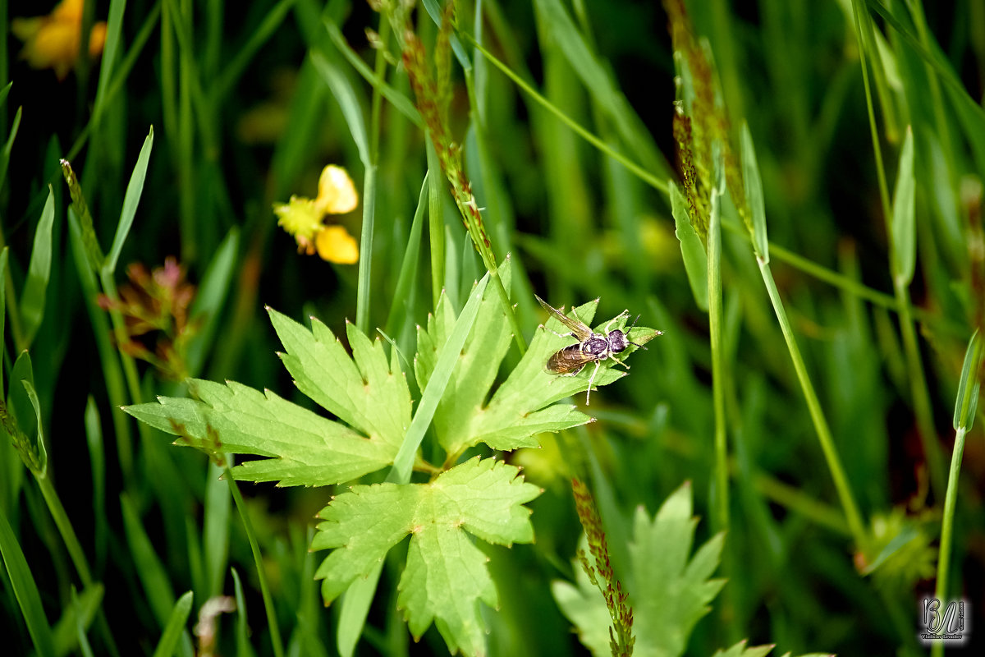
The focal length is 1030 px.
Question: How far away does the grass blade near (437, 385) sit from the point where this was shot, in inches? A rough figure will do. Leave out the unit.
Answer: 6

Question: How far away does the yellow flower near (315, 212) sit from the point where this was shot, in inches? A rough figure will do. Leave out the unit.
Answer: 7

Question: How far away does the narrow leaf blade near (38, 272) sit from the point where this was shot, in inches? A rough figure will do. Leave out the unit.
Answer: 7

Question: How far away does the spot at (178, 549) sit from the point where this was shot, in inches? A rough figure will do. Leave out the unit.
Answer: 7

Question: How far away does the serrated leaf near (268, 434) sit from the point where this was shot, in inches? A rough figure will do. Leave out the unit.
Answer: 6

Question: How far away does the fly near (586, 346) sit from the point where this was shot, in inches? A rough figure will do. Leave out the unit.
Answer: 6

